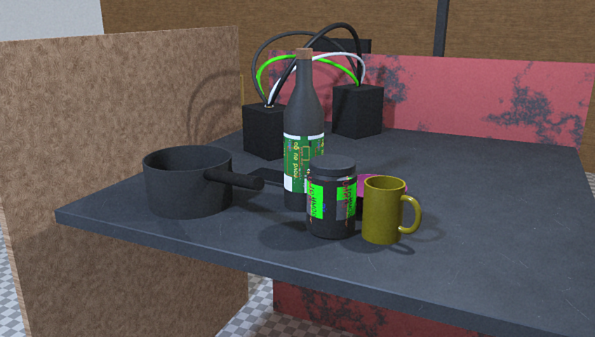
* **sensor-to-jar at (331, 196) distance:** 29.8 inches
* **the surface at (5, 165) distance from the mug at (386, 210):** 30.2 inches
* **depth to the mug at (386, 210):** 29.6 inches
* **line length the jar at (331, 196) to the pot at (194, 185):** 10.1 inches
